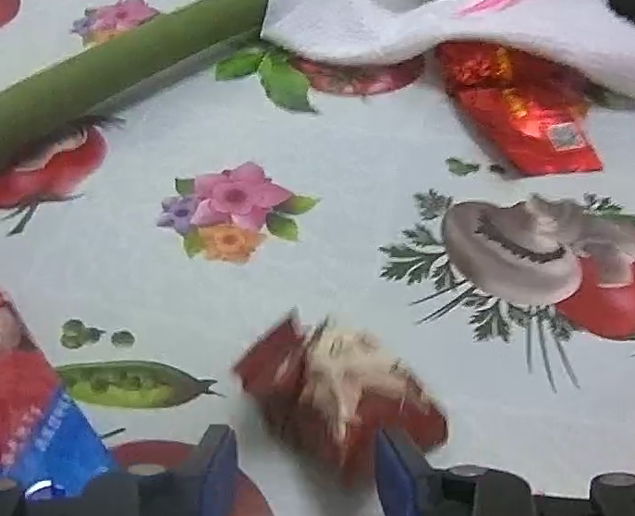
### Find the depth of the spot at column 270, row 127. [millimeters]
315 mm.

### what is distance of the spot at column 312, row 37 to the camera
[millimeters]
351 mm.

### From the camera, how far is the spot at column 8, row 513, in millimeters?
84 mm.

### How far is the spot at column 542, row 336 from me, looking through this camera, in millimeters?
234 mm.

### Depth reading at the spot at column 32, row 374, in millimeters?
188 mm.

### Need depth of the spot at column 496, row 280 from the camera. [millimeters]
252 mm.

